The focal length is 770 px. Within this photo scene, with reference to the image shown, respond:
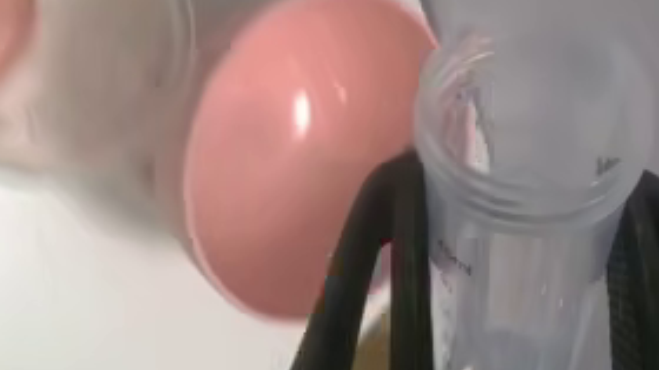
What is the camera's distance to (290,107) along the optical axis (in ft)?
1.216

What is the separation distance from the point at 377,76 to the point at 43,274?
17.2 cm

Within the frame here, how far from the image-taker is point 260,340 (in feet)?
1.407

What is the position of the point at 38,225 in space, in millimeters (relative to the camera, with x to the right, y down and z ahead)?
(-117, 17, 334)

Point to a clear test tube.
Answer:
[516, 258]

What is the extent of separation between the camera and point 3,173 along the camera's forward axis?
32.0cm

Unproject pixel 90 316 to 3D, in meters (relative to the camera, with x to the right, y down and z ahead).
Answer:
(-0.104, 0.059, 0.359)

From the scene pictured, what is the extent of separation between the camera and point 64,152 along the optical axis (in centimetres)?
33.2

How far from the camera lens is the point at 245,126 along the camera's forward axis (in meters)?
0.365

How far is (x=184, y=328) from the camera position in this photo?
1.292ft

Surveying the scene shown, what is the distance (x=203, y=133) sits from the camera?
35.9 cm

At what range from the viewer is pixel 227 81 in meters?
0.348

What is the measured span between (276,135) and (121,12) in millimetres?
87
